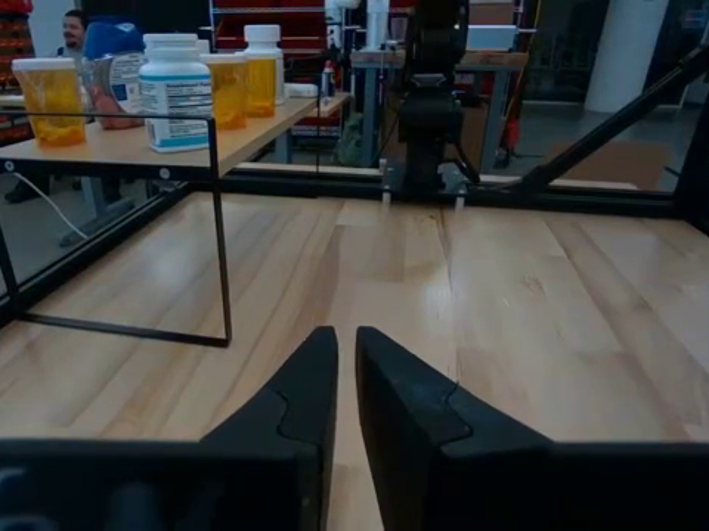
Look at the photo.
The TCP must translate sideways to align with the white bottle located at (173, 74), by 10.9cm to the left.
The TCP, moving up or down in the tool frame to center on the white bottle located at (173, 74), needs to go 7.1cm up.
Moving straight along its axis, the tool tip reaches the level of the white bottle located at (173, 74) after 27.5cm.
